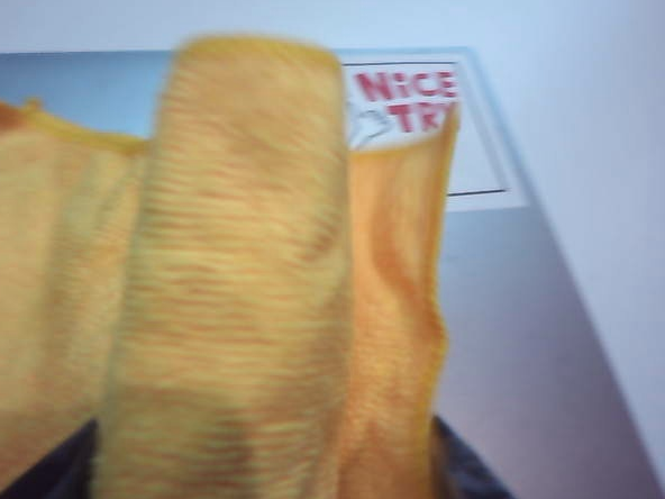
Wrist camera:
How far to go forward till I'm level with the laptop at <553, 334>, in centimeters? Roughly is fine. 8 cm
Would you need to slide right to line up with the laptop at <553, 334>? Yes
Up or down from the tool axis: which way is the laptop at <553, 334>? Down
